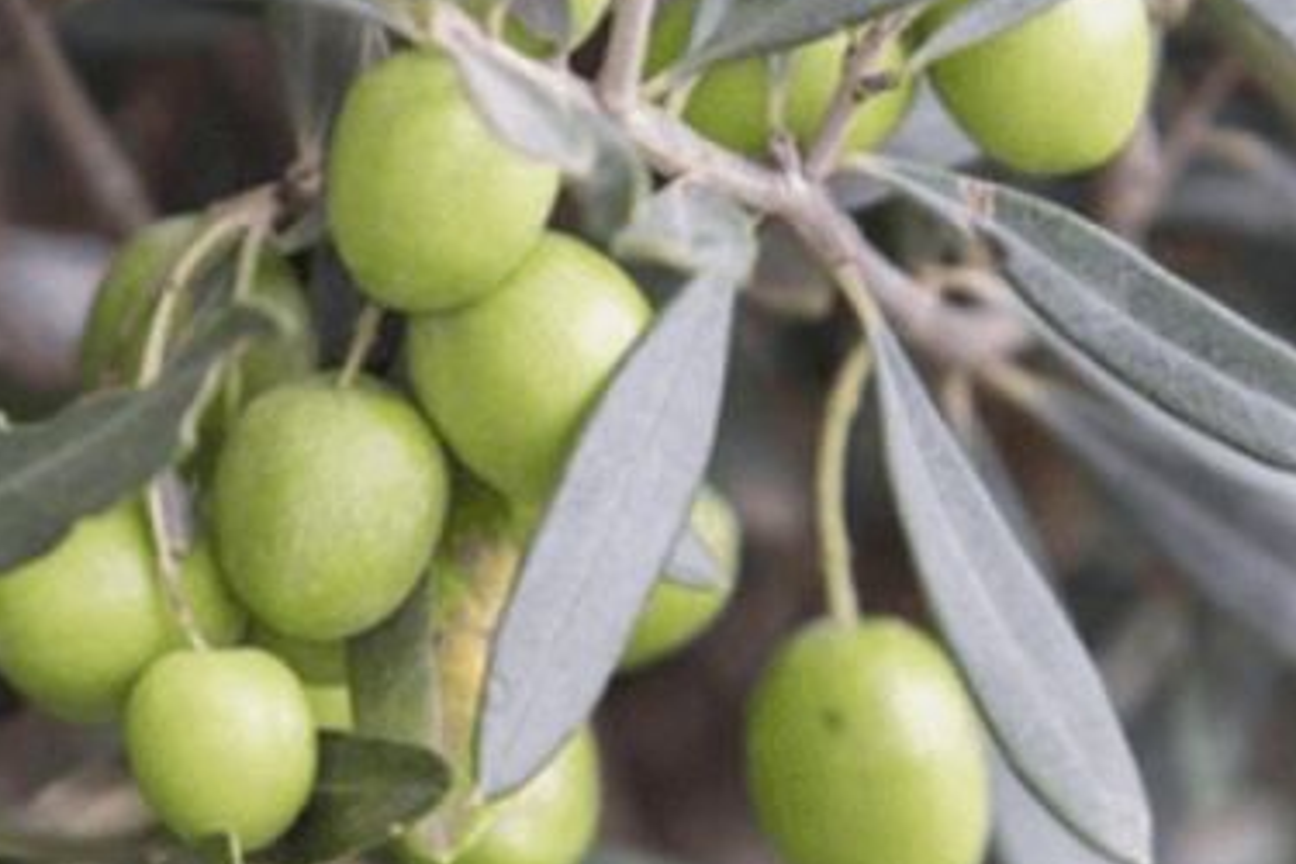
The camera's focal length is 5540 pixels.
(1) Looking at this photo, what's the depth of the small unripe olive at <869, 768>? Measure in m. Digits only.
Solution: 0.371
